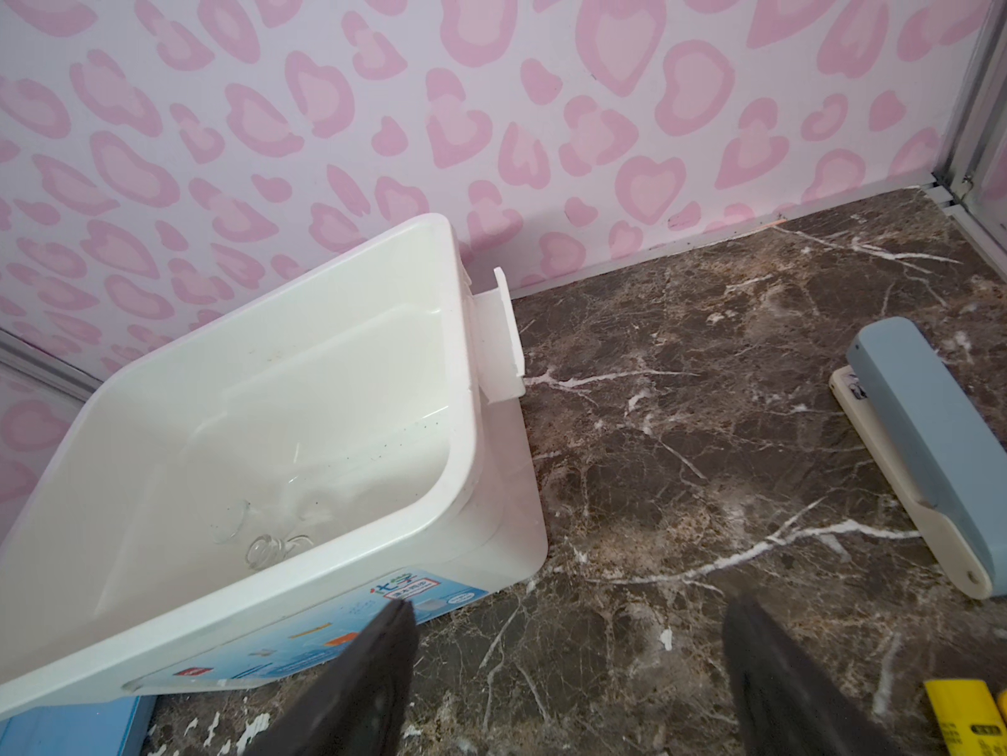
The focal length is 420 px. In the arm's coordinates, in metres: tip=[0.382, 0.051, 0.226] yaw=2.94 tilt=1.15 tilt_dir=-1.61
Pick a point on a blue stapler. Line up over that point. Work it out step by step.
Blue stapler: at (991, 533)
Spot straight below the gripper: (682, 688)
Gap right in the picture ≈ 0.167 m
Gap up in the picture ≈ 0.052 m
Picture right, in the arm's axes = (cos(yaw), sin(yaw)) = (cos(2.94), sin(2.94)) = (-0.980, 0.200)
Picture up, in the arm's axes = (-sin(yaw), cos(yaw)) = (-0.200, -0.980)
Move = gap right × picture right + gap up × picture up = 0.167 × (-0.980, 0.200) + 0.052 × (-0.200, -0.980) = (-0.174, -0.018) m
Target = tip + move = (0.382, 0.051) + (-0.174, -0.018) = (0.208, 0.033) m
Length of the move = √((-0.174)² + (-0.018)²) = 0.175 m
Lined up before moving (within 0.02 m)? 0.175 ≥ 0.02, so no
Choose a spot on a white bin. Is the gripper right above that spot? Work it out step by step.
White bin: at (311, 421)
Spot straight below the gripper: (682, 688)
Gap right in the picture ≈ -0.321 m
Gap up in the picture ≈ 0.213 m
Picture right, in the arm's axes = (cos(yaw), sin(yaw)) = (cos(2.94), sin(2.94)) = (-0.980, 0.200)
Picture up, in the arm's axes = (-sin(yaw), cos(yaw)) = (-0.200, -0.980)
Move = gap right × picture right + gap up × picture up = -0.321 × (-0.980, 0.200) + 0.213 × (-0.200, -0.980) = (0.272, -0.273) m
Target = tip + move = (0.382, 0.051) + (0.272, -0.273) = (0.654, -0.222) m
Length of the move = √(0.272² + (-0.273)²) = 0.385 m
Lined up (within 0.02 m)? 0.385 ≥ 0.02, so no
